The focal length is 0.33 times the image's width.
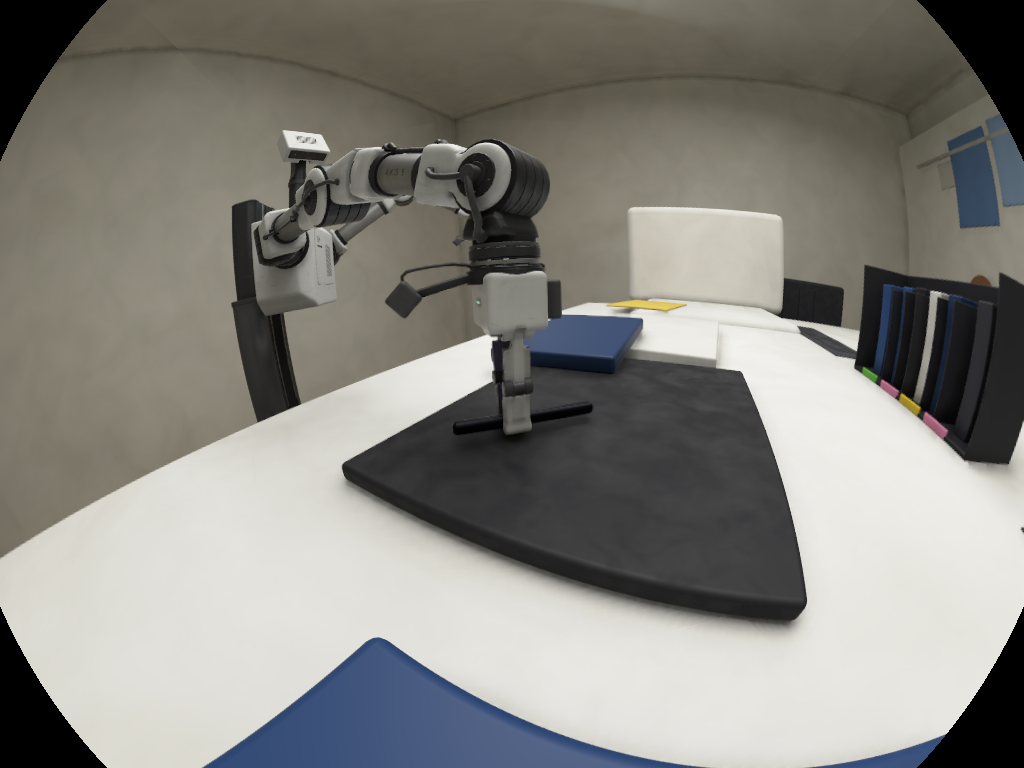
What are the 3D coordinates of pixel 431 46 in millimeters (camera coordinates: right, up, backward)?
(-659, 2763, -1702)

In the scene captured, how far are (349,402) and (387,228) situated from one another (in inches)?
113.85

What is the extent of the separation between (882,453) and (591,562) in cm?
41.1

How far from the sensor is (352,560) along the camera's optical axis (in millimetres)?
196

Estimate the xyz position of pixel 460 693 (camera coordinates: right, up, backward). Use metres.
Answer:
(-0.015, -0.088, -0.066)

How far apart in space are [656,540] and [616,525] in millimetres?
29

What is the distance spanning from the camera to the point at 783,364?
581mm

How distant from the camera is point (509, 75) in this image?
2.298 metres

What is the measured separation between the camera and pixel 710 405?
367 mm

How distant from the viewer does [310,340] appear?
7.565ft

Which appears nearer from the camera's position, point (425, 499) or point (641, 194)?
point (425, 499)

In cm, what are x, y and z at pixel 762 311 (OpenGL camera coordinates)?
(125.6, 36.4, -133.6)

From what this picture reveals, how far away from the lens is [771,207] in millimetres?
2087

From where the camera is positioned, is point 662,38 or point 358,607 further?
point 662,38

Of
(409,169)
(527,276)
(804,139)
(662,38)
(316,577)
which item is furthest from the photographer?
(804,139)

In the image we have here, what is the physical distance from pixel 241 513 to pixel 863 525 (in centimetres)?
55.1

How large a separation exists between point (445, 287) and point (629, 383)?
0.303 meters

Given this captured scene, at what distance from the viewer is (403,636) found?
14.2cm

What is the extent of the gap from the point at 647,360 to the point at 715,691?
53.7 centimetres

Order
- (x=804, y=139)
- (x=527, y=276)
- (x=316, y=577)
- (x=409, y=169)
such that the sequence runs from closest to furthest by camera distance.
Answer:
(x=316, y=577), (x=527, y=276), (x=409, y=169), (x=804, y=139)

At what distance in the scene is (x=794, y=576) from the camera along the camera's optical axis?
124mm

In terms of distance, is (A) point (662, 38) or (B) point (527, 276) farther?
(A) point (662, 38)

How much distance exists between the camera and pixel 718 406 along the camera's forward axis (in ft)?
1.186
